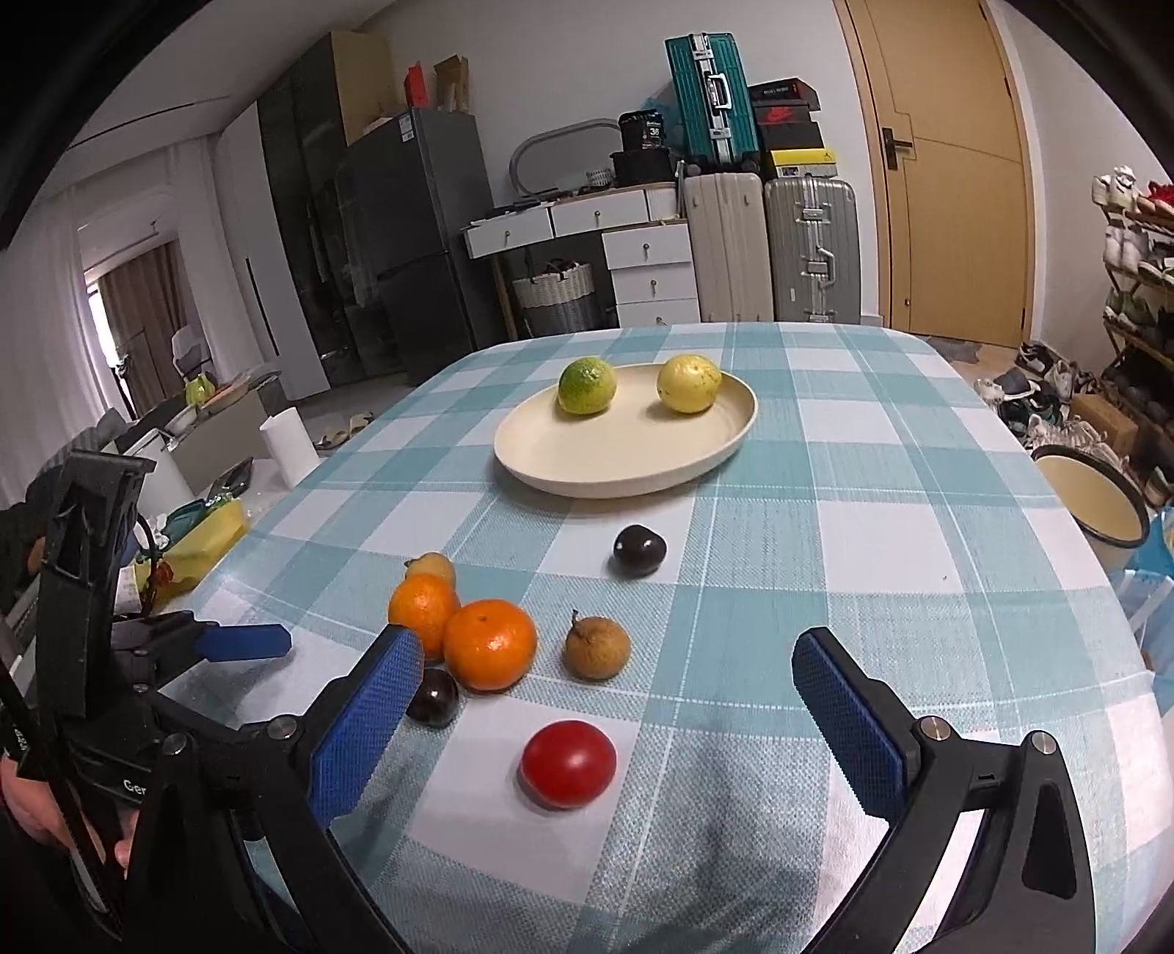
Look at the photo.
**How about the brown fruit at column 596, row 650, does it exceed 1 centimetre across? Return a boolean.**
True

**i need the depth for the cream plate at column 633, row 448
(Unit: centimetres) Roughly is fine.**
The depth is 35 centimetres.

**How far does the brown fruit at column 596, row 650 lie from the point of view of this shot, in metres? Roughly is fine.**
Depth: 0.18 metres.

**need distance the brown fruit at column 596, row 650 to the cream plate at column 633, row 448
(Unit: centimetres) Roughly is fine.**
Around 20 centimetres.

